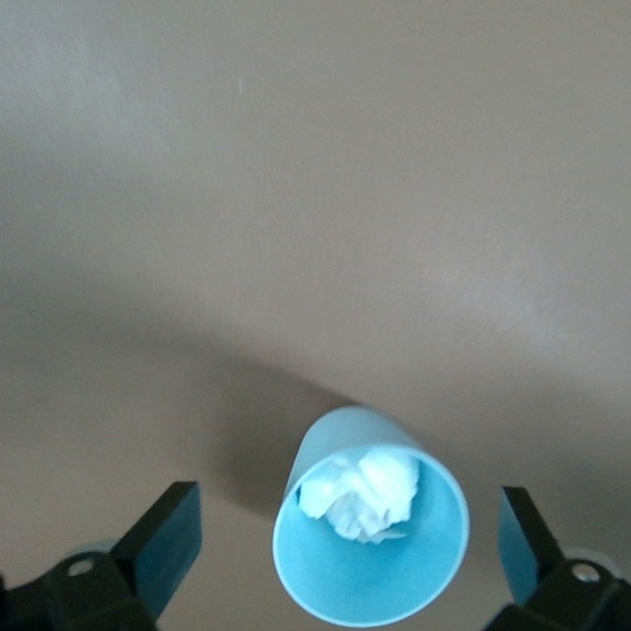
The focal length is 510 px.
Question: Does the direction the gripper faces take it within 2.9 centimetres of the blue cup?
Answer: No.

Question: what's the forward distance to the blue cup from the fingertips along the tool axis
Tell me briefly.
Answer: Roughly 4.8 centimetres ahead of the tips.

